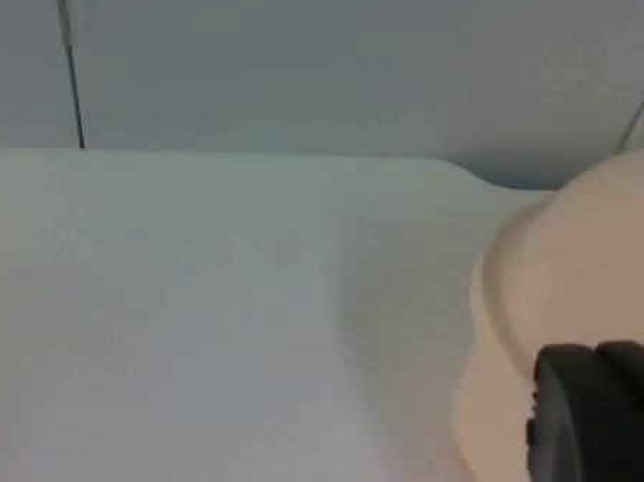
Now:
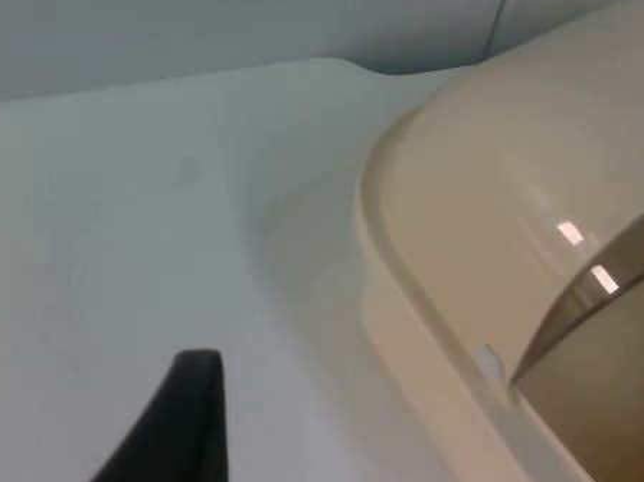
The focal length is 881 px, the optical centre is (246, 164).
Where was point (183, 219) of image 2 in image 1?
[275, 290]
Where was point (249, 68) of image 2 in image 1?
[359, 157]
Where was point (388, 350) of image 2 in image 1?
[479, 457]
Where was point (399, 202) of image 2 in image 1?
[525, 284]
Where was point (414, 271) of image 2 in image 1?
[533, 359]
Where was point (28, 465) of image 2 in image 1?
out of view
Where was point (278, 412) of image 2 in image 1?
out of view
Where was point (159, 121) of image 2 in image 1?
[263, 193]
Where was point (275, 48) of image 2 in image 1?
[389, 141]
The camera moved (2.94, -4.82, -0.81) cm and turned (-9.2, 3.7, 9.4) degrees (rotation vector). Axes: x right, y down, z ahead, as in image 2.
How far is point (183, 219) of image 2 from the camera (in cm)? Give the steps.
Match in image 1: (275, 290)
Lens distortion: small
Without the rotation = (275, 290) rotated by (9.2, -3.7, -9.4) degrees = (227, 147)
Parallax in y = 147 - 219 = -72 px
Pixels from centre = 147 - 164 = -17 px
Depth = (focal length × move down - pixels from centre × move ahead) / parallax = (881 × (-4.82) - (-17) × (-0.81)) / (-72) = (-4246.42 - 13.77) / (-72) = -4260.19 / (-72) = 59.2 cm
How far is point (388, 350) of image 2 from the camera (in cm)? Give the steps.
Match in image 1: (479, 457)
Lens distortion: small
Without the rotation = (479, 457) rotated by (9.2, -3.7, -9.4) degrees = (443, 269)
Parallax in y = 269 - 350 = -81 px
Pixels from centre = 269 - 164 = 105 px
Depth = (focal length × move down - pixels from centre × move ahead) / parallax = (881 × (-4.82) - 105 × (-0.81)) / (-81) = (-4246.42 - (-85.05)) / (-81) = -4161.37 / (-81) = 51.4 cm
